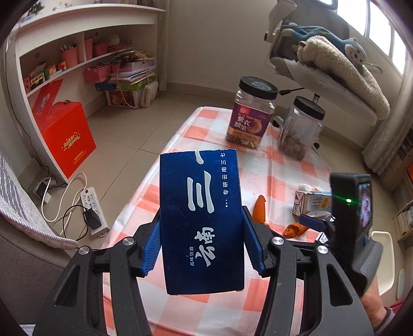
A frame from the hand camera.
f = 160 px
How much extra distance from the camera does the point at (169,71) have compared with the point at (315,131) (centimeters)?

76.7 centimeters.

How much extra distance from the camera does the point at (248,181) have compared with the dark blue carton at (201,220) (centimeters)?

23.2 centimeters.

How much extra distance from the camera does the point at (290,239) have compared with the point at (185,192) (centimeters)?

14.2 centimeters.

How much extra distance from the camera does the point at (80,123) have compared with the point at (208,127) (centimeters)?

11.7 centimeters.

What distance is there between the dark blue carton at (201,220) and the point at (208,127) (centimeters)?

38.5 centimeters.

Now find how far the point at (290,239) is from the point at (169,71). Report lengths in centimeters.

133.9 centimeters.

